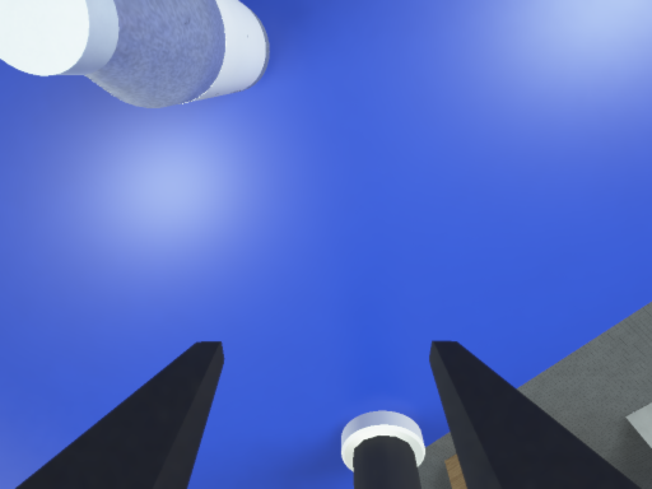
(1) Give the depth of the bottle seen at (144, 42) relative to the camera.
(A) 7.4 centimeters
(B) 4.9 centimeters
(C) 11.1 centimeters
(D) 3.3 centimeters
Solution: C
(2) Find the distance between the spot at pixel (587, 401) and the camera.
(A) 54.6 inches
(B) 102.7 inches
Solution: A
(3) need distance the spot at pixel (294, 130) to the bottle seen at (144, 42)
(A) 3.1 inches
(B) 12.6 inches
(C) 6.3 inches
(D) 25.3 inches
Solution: C
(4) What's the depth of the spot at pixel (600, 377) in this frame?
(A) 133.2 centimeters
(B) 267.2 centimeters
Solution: A
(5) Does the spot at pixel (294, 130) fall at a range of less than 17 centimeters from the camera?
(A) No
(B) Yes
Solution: A
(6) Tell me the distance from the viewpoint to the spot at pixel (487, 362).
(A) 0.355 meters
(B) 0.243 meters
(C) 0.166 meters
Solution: A
